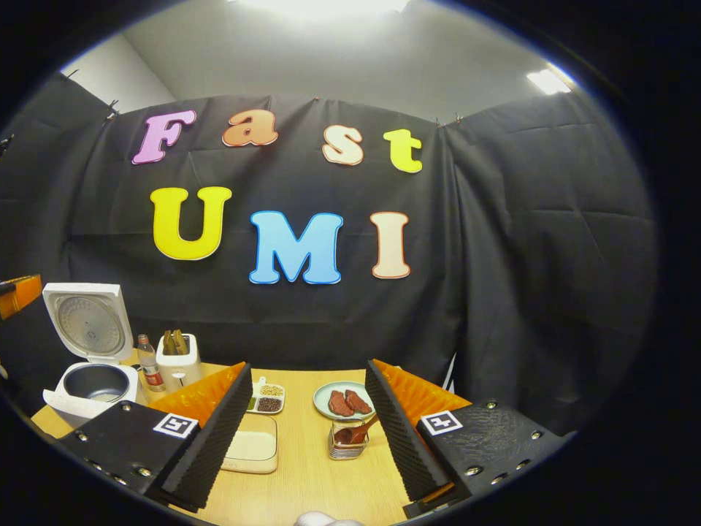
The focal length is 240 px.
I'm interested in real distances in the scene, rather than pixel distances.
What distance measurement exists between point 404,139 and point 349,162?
0.39m

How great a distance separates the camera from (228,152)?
0.76 m

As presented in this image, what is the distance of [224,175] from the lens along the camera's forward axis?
75.6 centimetres

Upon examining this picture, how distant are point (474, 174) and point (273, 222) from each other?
993 mm

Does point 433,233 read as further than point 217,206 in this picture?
Yes

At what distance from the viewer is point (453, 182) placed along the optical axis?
108.0cm

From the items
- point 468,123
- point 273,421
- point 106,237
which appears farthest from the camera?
point 468,123

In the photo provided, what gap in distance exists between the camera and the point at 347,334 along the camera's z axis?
922 mm

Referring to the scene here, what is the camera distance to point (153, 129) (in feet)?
2.01

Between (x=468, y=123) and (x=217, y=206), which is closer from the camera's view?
(x=217, y=206)

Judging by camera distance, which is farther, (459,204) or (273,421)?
(459,204)

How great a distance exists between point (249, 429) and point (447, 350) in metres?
0.91

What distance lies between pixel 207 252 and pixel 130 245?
1.186 feet

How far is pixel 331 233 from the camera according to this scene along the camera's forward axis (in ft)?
2.97

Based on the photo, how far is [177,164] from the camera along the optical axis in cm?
68.0

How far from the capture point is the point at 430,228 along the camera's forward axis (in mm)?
1045

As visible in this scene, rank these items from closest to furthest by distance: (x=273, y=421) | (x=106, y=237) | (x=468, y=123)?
(x=273, y=421), (x=106, y=237), (x=468, y=123)

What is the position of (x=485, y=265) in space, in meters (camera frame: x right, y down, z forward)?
(0.595, 0.009, 0.912)

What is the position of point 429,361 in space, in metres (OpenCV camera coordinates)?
(0.386, 0.503, 0.966)

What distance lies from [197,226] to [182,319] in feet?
1.38

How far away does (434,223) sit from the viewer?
41.52 inches

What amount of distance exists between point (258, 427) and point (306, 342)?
470 millimetres

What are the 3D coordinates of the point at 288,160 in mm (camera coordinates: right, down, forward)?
(-231, -473, 847)
